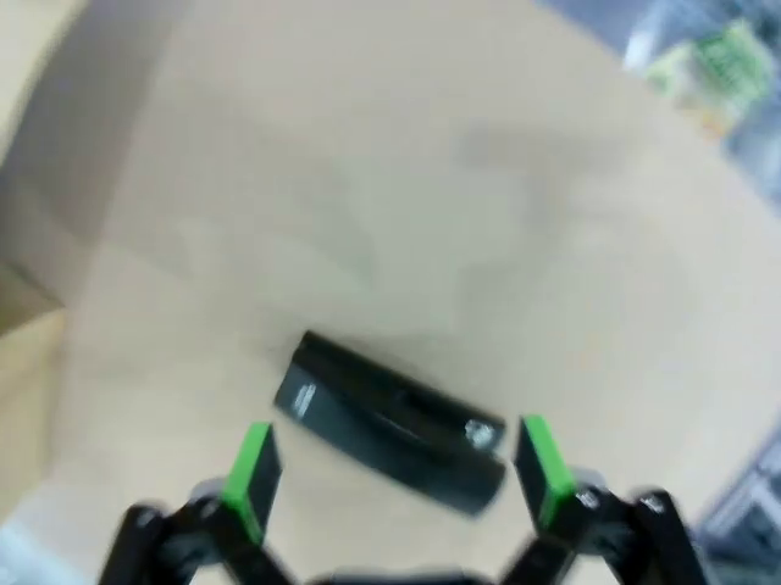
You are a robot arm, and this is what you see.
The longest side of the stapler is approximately 11 cm.
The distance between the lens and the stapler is 18 cm.
